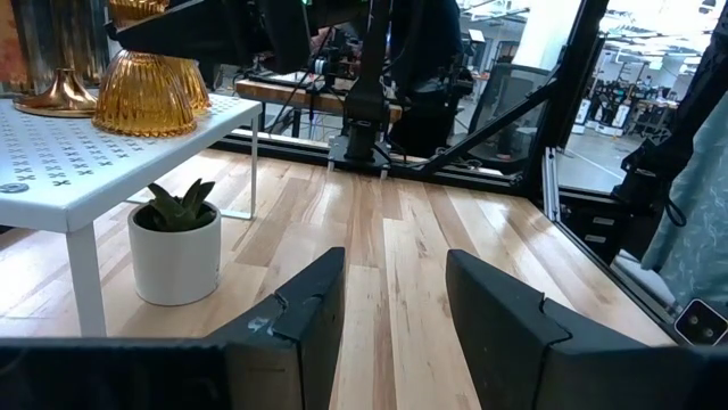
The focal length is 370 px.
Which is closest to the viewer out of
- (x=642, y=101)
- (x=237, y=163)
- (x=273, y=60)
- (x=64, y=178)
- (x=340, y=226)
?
(x=64, y=178)

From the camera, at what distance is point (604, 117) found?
342.0 centimetres

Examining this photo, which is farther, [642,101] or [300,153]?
[642,101]

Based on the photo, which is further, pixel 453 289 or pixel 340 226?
pixel 340 226

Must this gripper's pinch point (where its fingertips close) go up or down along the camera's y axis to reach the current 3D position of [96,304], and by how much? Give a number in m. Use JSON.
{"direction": "down", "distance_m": 0.032}

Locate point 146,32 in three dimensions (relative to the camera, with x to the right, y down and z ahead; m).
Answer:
(-0.142, -0.113, 0.234)

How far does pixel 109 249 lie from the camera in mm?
391

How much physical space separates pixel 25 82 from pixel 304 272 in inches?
14.25

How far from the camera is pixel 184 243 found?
1.034 feet

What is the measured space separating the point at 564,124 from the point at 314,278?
82.0 centimetres

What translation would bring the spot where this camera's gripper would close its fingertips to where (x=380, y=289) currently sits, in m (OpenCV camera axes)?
(0.005, 0.070, 0.298)

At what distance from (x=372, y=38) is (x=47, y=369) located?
67.5 centimetres

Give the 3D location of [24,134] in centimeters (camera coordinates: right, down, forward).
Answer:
(-22.5, -4.8, 24.0)

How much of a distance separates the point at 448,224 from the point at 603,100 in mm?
3648

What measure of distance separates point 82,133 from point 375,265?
314mm

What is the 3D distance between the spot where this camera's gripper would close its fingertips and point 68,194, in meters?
0.172

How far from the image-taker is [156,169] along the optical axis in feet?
0.772

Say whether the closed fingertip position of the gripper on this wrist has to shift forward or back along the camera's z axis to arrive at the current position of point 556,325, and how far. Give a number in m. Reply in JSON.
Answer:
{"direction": "back", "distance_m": 0.046}

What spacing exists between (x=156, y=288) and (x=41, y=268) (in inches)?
5.10

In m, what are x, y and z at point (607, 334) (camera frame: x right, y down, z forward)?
(0.040, 0.021, 0.061)

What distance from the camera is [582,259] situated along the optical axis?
0.574m

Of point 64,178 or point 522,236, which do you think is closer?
point 64,178

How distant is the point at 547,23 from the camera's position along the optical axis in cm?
329.9

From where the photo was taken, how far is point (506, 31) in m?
3.462

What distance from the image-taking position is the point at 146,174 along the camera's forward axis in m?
0.225

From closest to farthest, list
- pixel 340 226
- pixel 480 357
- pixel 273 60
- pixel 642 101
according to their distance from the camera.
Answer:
pixel 480 357 < pixel 273 60 < pixel 340 226 < pixel 642 101

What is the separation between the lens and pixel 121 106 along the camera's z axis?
0.258 meters
